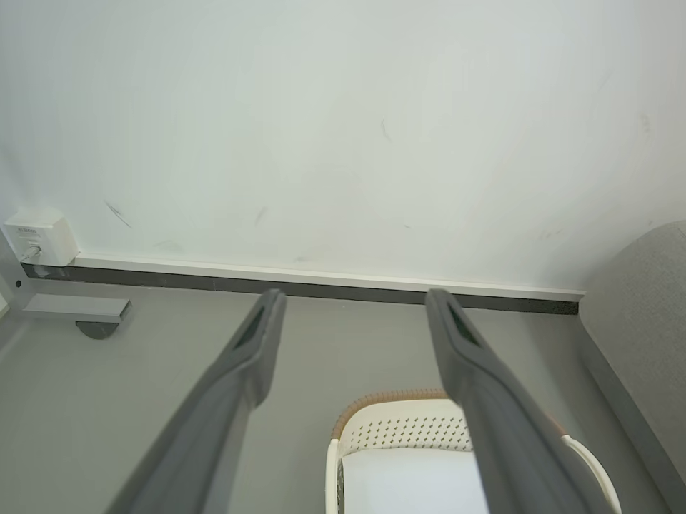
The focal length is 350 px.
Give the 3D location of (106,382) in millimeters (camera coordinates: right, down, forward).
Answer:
(-399, 211, 572)

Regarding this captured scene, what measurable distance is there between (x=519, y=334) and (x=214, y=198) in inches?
27.33

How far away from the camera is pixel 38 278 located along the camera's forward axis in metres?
0.722

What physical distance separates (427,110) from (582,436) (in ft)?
2.008

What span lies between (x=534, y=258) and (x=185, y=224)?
713 millimetres

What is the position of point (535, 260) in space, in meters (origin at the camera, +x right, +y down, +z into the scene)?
(0.410, 0.008, 0.733)

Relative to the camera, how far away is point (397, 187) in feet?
2.075

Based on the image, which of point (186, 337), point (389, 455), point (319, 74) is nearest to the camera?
point (389, 455)

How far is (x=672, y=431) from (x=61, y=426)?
34.90 inches

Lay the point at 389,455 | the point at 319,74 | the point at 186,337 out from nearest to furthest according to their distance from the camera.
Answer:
the point at 389,455 < the point at 319,74 < the point at 186,337

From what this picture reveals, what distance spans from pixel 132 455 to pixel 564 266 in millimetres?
869

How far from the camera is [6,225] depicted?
2.040ft

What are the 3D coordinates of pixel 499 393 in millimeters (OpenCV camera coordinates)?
(32, 28, 69)

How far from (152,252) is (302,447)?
48.6cm

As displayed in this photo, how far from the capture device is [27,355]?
0.592 metres

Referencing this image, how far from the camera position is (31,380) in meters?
0.558

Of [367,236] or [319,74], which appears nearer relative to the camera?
[319,74]

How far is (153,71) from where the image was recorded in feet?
1.713

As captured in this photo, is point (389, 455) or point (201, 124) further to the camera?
point (201, 124)

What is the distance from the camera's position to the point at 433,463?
47.3 cm

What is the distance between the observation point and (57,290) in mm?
710

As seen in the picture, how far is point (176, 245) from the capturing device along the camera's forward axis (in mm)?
706
